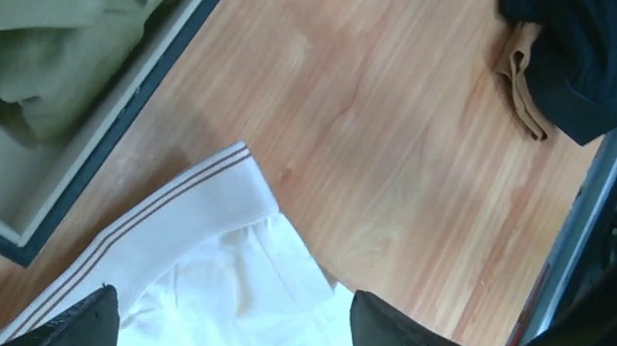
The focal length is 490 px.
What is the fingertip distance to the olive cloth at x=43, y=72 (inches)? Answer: Distance is 3.8 inches.
